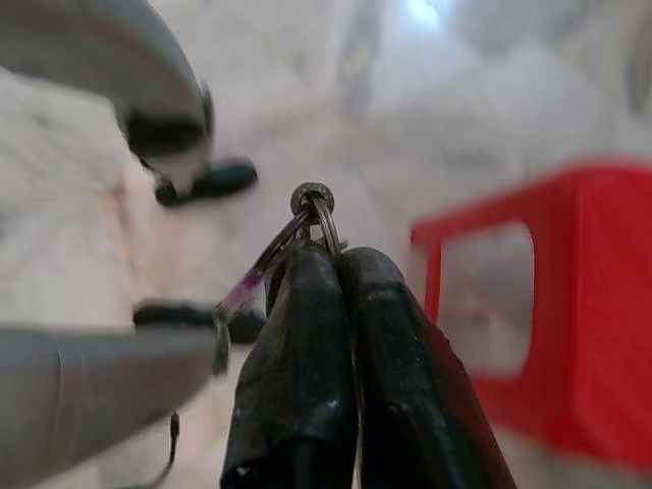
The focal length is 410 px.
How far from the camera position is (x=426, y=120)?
2.814 ft

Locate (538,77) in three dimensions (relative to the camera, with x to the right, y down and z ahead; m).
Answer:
(0.467, -0.354, 0.897)

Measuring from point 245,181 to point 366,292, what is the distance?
2.382 ft

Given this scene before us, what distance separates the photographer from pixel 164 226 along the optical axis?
77.5 centimetres

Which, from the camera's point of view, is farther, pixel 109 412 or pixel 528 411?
pixel 528 411

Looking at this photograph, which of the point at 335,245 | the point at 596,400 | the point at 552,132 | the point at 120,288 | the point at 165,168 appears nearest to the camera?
the point at 335,245

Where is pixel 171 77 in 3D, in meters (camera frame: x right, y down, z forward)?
(-0.121, -0.126, 0.321)

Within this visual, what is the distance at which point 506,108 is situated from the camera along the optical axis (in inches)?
34.65

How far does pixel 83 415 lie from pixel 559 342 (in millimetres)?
367

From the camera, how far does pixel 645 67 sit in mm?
912

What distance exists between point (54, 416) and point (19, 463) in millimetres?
23

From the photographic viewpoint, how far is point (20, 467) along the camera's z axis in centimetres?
20.9

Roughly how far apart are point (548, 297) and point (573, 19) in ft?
2.80

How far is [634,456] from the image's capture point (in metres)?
0.34

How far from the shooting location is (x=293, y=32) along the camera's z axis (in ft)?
2.87

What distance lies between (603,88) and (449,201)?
0.45 m

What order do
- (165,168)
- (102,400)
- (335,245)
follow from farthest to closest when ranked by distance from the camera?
(165,168) > (102,400) > (335,245)

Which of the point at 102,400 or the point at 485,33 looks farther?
the point at 485,33

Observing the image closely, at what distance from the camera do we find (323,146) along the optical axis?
827 millimetres

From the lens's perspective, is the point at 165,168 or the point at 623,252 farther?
the point at 165,168

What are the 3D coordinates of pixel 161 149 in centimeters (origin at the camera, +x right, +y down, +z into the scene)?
(-15.6, -8.5, 38.7)

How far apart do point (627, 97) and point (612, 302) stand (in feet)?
2.55

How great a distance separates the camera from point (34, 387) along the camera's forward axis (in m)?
0.21
